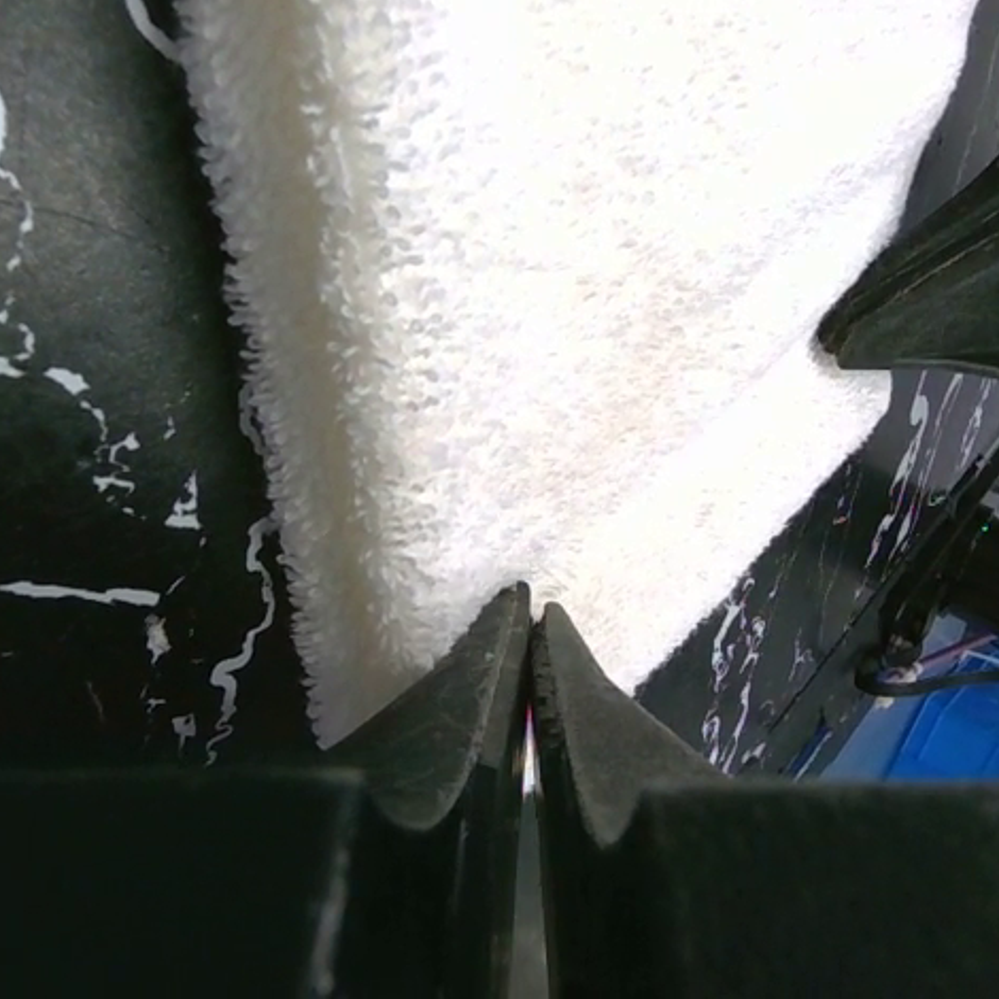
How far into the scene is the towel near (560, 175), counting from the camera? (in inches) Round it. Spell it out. four inches
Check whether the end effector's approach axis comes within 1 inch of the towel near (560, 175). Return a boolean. false
